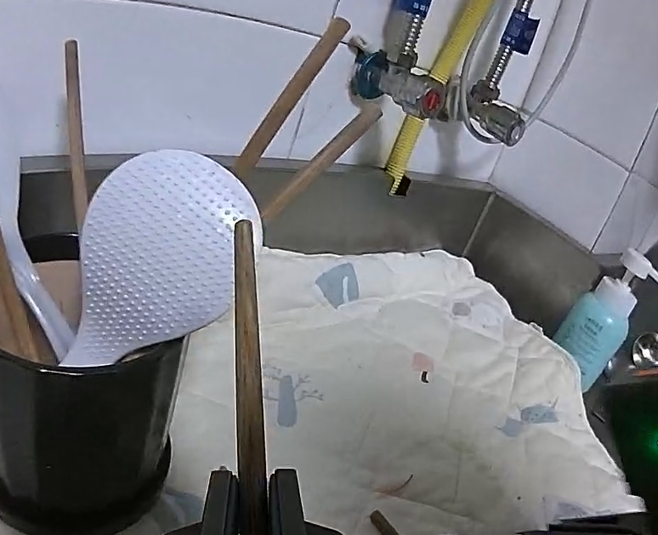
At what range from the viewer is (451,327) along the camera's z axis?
498mm

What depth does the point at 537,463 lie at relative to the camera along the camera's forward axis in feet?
1.231

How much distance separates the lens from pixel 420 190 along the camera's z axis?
0.536 meters

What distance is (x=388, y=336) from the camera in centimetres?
45.2

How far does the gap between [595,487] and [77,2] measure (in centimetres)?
51.8

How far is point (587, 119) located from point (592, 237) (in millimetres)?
137

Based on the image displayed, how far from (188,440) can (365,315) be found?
0.220 meters

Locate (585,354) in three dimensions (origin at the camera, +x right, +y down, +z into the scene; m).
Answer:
(0.273, 0.081, 0.502)

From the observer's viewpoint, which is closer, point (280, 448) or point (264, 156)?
point (280, 448)

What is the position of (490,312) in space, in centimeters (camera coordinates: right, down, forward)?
(17.1, 4.3, 53.5)

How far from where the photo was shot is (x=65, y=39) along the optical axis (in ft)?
0.883

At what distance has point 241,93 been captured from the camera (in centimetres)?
37.4

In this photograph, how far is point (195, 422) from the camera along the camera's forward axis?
0.300m

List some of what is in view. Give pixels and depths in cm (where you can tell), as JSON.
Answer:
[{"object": "white slotted spoon", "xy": [164, 276], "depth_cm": 18.2}, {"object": "brown chopstick", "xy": [246, 353]}, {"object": "blue soap bottle", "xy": [593, 327], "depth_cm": 49.3}, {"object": "black utensil holder", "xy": [66, 429], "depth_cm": 17.2}]

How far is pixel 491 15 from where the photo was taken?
0.446m

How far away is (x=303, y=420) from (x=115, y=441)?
0.164m

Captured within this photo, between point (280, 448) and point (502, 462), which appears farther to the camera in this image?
point (502, 462)

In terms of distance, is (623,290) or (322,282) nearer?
(322,282)
